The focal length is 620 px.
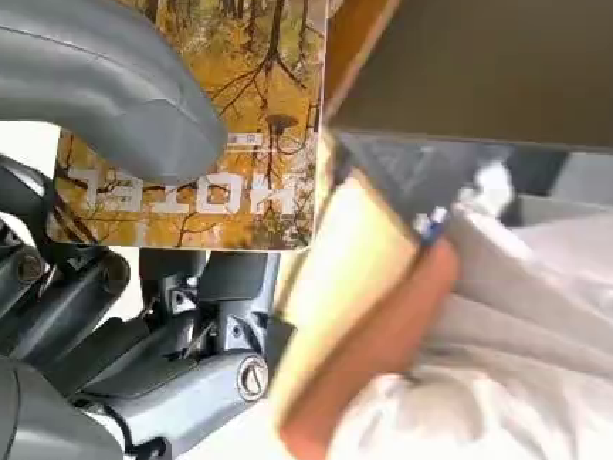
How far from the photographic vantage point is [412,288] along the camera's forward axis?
0.641 m

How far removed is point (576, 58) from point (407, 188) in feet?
0.830

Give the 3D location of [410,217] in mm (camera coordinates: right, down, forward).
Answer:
(96, -11, 609)

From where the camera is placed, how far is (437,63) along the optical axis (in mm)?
414

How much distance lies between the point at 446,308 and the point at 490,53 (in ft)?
1.094

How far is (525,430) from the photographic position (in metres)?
0.536

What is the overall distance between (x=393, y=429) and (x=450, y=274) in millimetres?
192

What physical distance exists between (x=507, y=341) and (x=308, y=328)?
201mm

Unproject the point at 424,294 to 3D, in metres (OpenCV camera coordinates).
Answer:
(0.116, 0.066, 0.644)

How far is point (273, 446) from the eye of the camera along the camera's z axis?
1.862 ft

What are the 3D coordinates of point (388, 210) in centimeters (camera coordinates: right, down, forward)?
(7.4, -1.8, 60.1)

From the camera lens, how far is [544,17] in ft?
1.224

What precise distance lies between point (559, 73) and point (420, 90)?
0.088 m

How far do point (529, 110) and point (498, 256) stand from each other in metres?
0.324

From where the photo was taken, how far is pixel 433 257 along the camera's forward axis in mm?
656

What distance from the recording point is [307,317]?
545 millimetres

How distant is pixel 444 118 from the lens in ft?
1.262

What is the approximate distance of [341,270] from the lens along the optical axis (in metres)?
0.565
